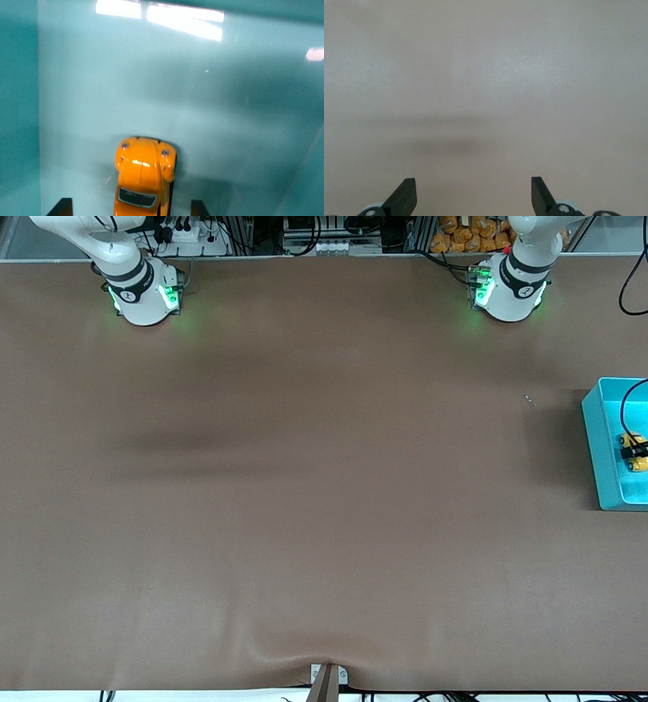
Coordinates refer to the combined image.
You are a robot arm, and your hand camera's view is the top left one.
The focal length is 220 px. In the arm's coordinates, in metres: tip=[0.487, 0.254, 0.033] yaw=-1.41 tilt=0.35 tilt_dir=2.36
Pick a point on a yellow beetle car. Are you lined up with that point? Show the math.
Yellow beetle car: pixel (142, 198)
Going straight down, the gripper lands at: (132, 213)
Gap right in the image ≈ 0.008 m
Gap up in the image ≈ 0.014 m
Image right, in the arm's axes = (cos(yaw), sin(yaw)) = (cos(-1.41), sin(-1.41)) = (0.160, -0.987)
Image up, in the arm's axes = (-sin(yaw), cos(yaw)) = (0.987, 0.160)
Move = gap right × image right + gap up × image up = 0.008 × (0.160, -0.987) + 0.014 × (0.987, 0.160) = (0.015, -0.006) m
New position = tip + move = (0.487, 0.254) + (0.015, -0.006) = (0.502, 0.248) m
Length of the move = √(0.015² + (-0.006)²) = 0.016 m
Lined up (within 0.02 m)? 0.016 < 0.02, so yes
